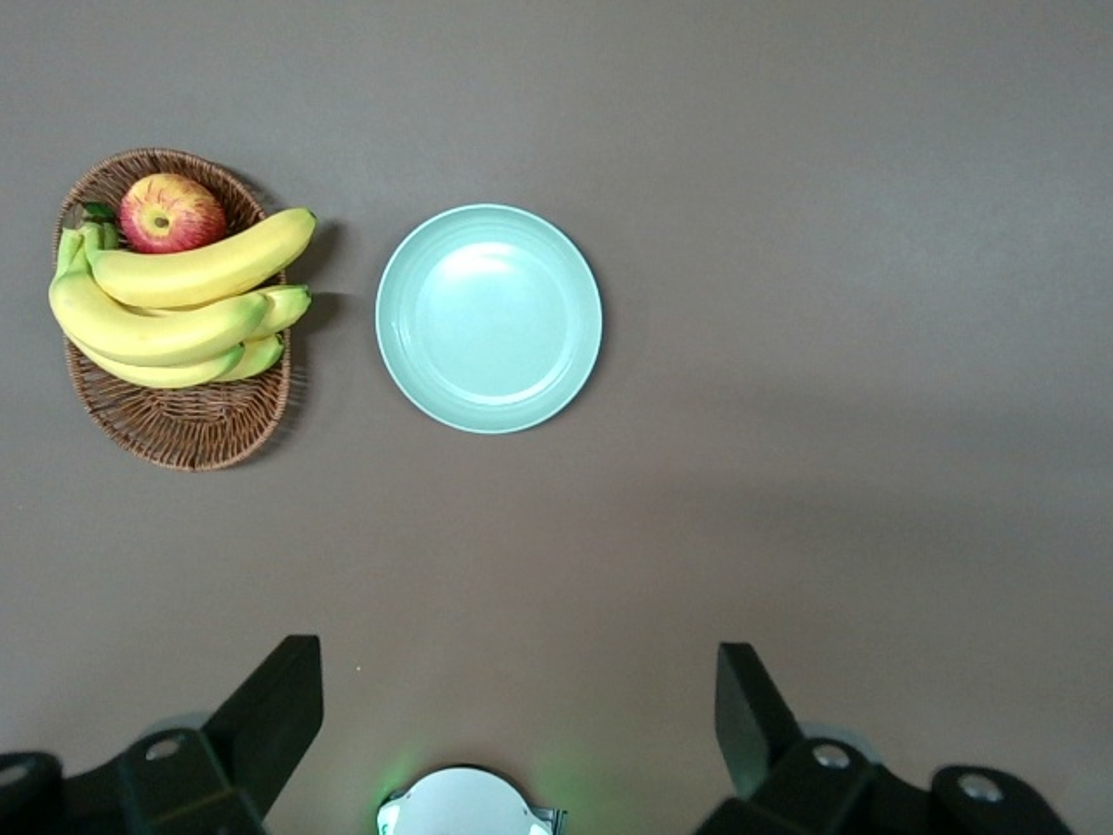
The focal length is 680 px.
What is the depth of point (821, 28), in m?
0.55
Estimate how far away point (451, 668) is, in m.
0.69
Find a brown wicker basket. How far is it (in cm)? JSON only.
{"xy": [202, 427], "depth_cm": 63.6}
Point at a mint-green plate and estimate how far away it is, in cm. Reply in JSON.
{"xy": [489, 312], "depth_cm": 60.7}
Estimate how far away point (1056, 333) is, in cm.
59.6
